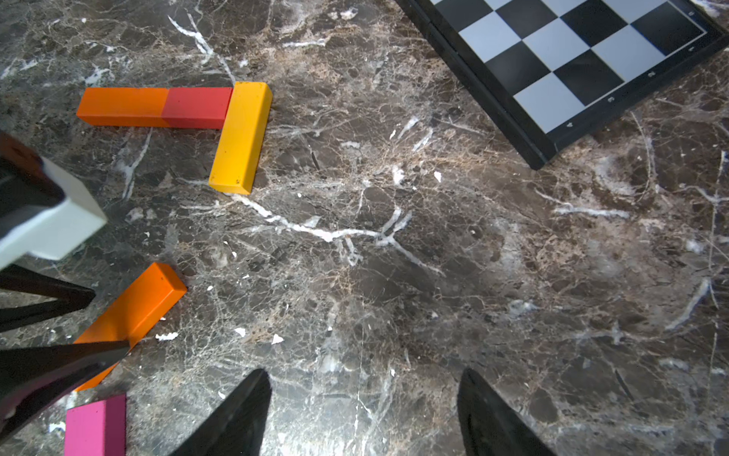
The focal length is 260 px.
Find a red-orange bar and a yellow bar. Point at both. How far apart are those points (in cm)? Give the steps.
Red-orange bar: pixel (197, 109), depth ~ 22.0 cm
Yellow bar: pixel (240, 138), depth ~ 20.8 cm
Gap across the image ~ 5.1 cm
Depth gap = 22.0 - 20.8 = 1.2 cm
Straight-line distance = sqrt(gap across the image**2 + depth gap**2) = sqrt(5.1**2 + 1.2**2) = 5.2 cm
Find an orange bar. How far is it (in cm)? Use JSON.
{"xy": [122, 106], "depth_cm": 23.0}
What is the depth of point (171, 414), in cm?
17.9
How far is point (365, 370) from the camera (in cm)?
17.2
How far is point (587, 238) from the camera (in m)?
0.177
